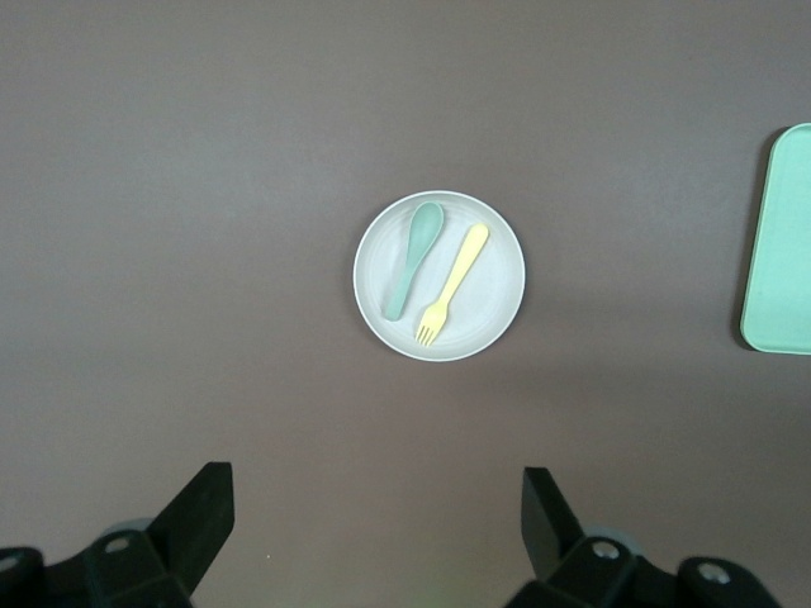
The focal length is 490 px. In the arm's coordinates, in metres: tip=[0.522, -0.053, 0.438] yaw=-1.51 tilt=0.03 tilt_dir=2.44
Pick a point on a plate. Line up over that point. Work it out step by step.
Plate: pixel (483, 309)
Spot straight below the gripper: (409, 320)
Error right in the image ≈ 0.090 m
Error up in the image ≈ 0.012 m
Image right, in the arm's axes = (cos(yaw), sin(yaw)) = (cos(-1.51), sin(-1.51)) = (0.061, -0.998)
Image up, in the arm's axes = (-sin(yaw), cos(yaw)) = (0.998, 0.061)
Move = error right × image right + error up × image up = 0.090 × (0.061, -0.998) + 0.012 × (0.998, 0.061) = (0.017, -0.089) m
New position = tip + move = (0.522, -0.053) + (0.017, -0.089) = (0.539, -0.142) m
Length of the move = √(0.017² + (-0.089)²) = 0.091 m
Lined up before moving (within 0.02 m)? 0.091 ≥ 0.02, so no
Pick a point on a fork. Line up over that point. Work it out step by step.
Fork: pixel (435, 317)
Spot straight below the gripper: (409, 320)
Error right in the image ≈ 0.031 m
Error up in the image ≈ 0.004 m
Image right, in the arm's axes = (cos(yaw), sin(yaw)) = (cos(-1.51), sin(-1.51)) = (0.061, -0.998)
Image up, in the arm's axes = (-sin(yaw), cos(yaw)) = (0.998, 0.061)
Move = error right × image right + error up × image up = 0.031 × (0.061, -0.998) + 0.004 × (0.998, 0.061) = (0.006, -0.031) m
New position = tip + move = (0.522, -0.053) + (0.006, -0.031) = (0.528, -0.084) m
Length of the move = √(0.006² + (-0.031)²) = 0.032 m
Lined up before moving (within 0.02 m)? 0.032 ≥ 0.02, so no
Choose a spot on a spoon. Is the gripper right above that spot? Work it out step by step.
Spoon: pixel (428, 215)
Spot straight below the gripper: (409, 320)
Error right in the image ≈ 0.026 m
Error up in the image ≈ 0.124 m
Image right, in the arm's axes = (cos(yaw), sin(yaw)) = (cos(-1.51), sin(-1.51)) = (0.061, -0.998)
Image up, in the arm's axes = (-sin(yaw), cos(yaw)) = (0.998, 0.061)
Move = error right × image right + error up × image up = 0.026 × (0.061, -0.998) + 0.124 × (0.998, 0.061) = (0.125, -0.018) m
New position = tip + move = (0.522, -0.053) + (0.125, -0.018) = (0.647, -0.071) m
Length of the move = √(0.125² + (-0.018)²) = 0.126 m
Lined up (within 0.02 m)? 0.126 ≥ 0.02, so no
